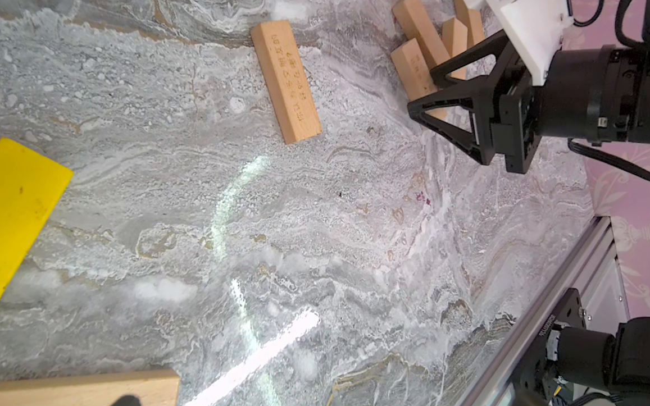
Prompt: Distance of pixel (9, 227) from the lens?
(1) 33.8 cm
(2) 16.1 cm
(3) 150.0 cm
(4) 71.2 cm
Response: (2)

Prompt: Which is the far one, pixel (1, 161) or pixel (401, 265)?
(1) pixel (401, 265)
(2) pixel (1, 161)
Response: (1)

Prompt: Is pixel (290, 77) nearer to the point the photo was taken from than pixel (566, 164)?
(1) Yes
(2) No
Response: (1)

Prompt: Give me the depth of pixel (319, 270).
(1) 27.7 cm
(2) 60.6 cm
(3) 12.6 cm
Response: (1)

Prompt: Distance of pixel (319, 299) from camera < 13 cm?
(1) No
(2) Yes
Response: (1)

Prompt: Using depth, how far is pixel (401, 265) from pixel (1, 161)?
(1) 7.4 cm
(2) 17.7 cm
(3) 11.4 cm
(4) 27.4 cm
Response: (4)

Prompt: how far is pixel (319, 299) from pixel (319, 270) in real life
Use centimetres.
Response: 1.9 cm

